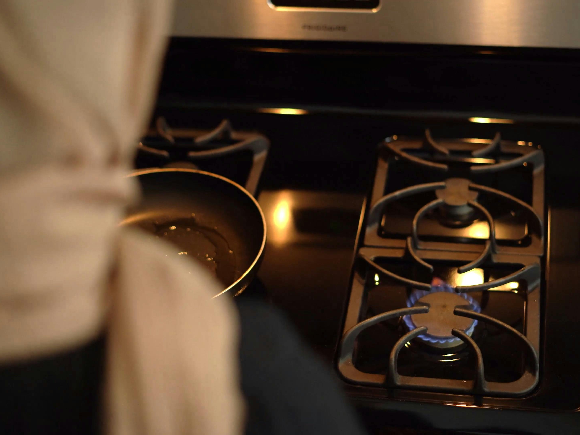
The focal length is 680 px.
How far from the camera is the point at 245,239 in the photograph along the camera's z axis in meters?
0.67

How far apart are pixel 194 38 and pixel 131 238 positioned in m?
0.64

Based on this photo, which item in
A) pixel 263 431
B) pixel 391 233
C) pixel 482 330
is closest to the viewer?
pixel 263 431

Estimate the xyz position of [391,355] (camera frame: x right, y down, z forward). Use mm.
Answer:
(79, 107, 525)

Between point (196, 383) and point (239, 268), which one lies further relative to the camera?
point (239, 268)

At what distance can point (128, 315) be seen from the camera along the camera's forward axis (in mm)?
225

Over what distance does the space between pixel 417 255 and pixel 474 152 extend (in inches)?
7.4

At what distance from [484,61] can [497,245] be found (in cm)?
25

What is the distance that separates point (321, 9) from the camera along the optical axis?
78 cm

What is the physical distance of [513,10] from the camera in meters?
0.74

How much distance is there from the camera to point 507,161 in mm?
754

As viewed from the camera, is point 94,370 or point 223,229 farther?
point 223,229

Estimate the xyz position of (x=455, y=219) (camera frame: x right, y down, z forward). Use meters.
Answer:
(0.17, 0.00, 0.69)

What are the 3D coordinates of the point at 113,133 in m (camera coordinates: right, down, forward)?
(-0.05, -0.02, 0.20)

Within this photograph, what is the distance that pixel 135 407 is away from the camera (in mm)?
226

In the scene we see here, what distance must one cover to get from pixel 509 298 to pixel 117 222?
0.46m

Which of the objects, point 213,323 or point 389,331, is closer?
point 213,323

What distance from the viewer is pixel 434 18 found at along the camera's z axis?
0.76 meters

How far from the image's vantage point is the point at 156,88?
87 centimetres

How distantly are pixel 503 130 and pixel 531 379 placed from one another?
1.23ft

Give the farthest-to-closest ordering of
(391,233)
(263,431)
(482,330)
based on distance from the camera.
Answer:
1. (391,233)
2. (482,330)
3. (263,431)

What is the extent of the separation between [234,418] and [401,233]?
1.51 ft

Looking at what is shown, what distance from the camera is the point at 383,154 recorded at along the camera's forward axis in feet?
2.58
